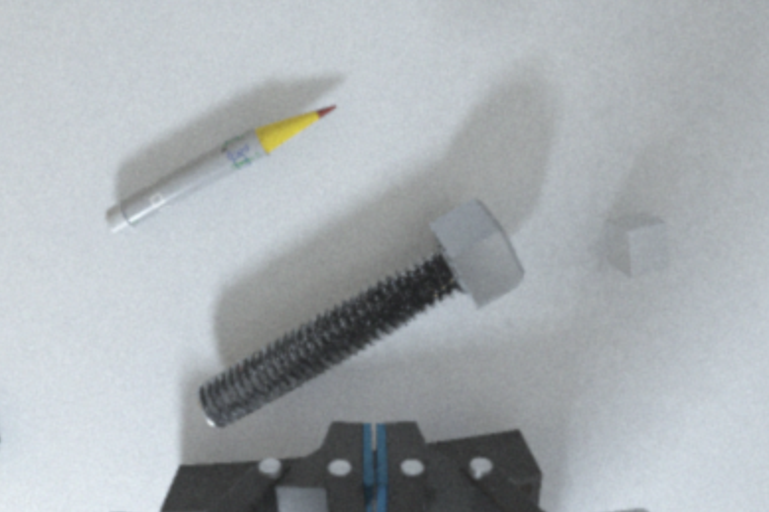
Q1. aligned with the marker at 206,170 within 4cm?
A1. no

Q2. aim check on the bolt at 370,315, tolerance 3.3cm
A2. yes

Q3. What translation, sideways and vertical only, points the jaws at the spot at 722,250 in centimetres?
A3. 16.1cm to the right and 3.3cm up should do it.

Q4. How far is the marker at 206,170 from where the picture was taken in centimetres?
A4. Close to 15.3cm.

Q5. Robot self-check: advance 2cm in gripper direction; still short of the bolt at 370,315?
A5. yes

